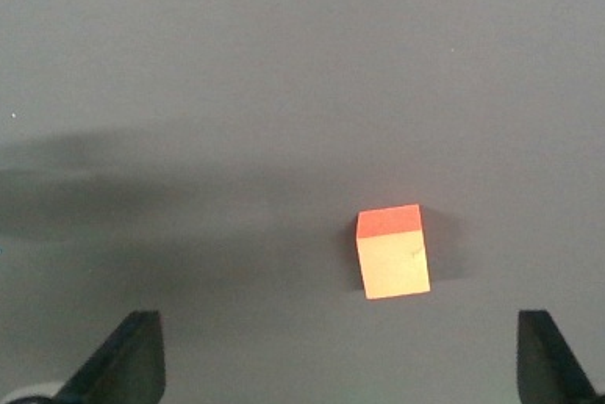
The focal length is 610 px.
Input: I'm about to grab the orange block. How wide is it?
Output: 6.1cm.
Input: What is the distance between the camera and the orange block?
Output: 55.1cm.
